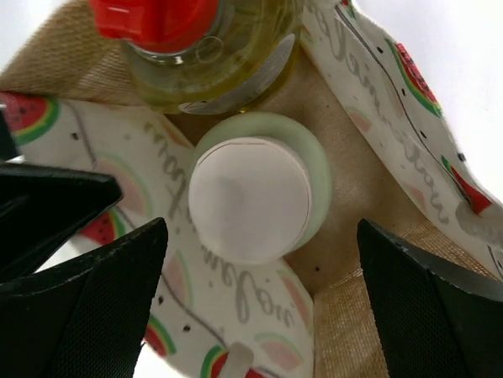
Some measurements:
does the red cap fall within 7 in of gripper tips
True or false? True
Is the bottle seen at (210,45) less than 1.8 in away from the gripper tips or not? True or false? False
How far do the fingertips need to slide left or right to match up with the bag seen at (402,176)? Round it. Right 4 in
Is the gripper going to be short of the bag even after moving 4 in in the direction it points? True or false? False
